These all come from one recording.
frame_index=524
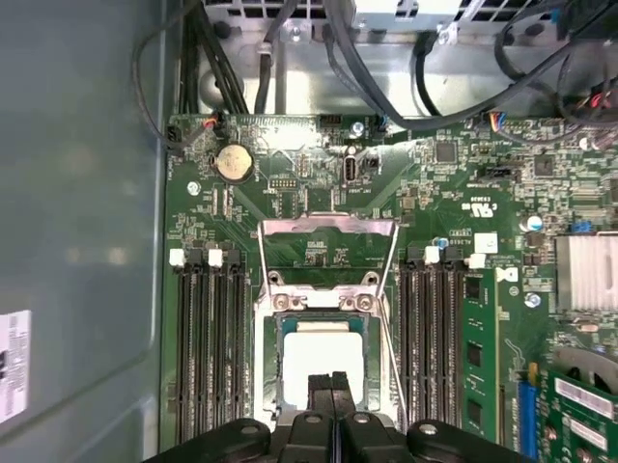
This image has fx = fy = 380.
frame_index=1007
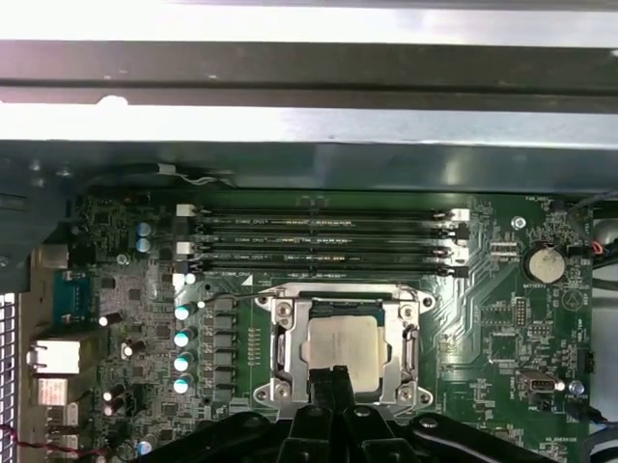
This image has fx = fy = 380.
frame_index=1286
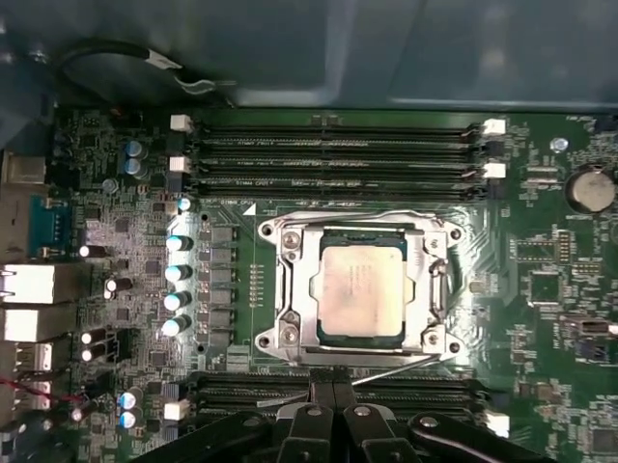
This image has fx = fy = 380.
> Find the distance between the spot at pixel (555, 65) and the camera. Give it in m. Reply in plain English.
The depth is 0.150 m.
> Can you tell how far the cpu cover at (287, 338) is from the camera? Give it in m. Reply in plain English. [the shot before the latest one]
0.212 m.
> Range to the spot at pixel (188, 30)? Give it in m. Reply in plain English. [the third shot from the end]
Its depth is about 0.237 m.
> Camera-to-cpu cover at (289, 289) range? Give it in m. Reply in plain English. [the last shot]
Roughly 0.186 m from the viewpoint.
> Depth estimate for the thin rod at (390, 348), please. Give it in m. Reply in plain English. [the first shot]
Close to 0.212 m.
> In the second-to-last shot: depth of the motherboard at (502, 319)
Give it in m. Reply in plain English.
Roughly 0.219 m.
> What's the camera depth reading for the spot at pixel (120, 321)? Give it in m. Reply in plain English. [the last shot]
0.193 m, roughly.
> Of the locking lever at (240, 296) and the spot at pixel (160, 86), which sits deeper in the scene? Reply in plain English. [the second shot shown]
It would be the locking lever at (240, 296).
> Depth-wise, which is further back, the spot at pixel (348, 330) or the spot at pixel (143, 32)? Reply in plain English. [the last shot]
The spot at pixel (348, 330), I'd say.
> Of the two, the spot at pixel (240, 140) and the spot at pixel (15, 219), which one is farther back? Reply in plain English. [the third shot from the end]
The spot at pixel (240, 140).
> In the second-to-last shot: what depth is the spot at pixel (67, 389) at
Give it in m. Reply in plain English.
0.193 m or so.
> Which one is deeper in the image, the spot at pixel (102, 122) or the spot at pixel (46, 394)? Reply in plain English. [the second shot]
The farther one is the spot at pixel (46, 394).
